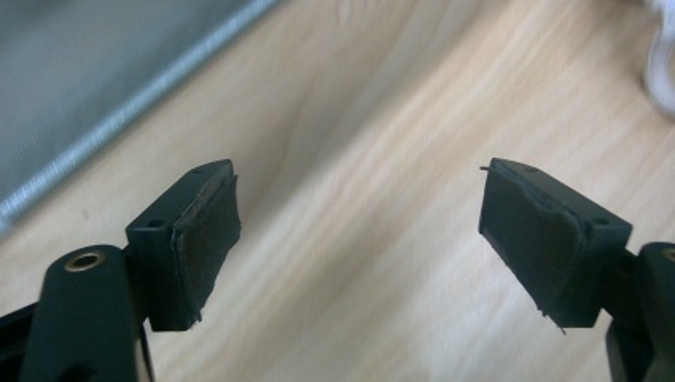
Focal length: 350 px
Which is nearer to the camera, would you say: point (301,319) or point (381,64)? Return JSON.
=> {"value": "point (301,319)"}
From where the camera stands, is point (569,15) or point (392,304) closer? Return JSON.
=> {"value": "point (392,304)"}
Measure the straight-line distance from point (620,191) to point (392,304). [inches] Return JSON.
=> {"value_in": 4.7}
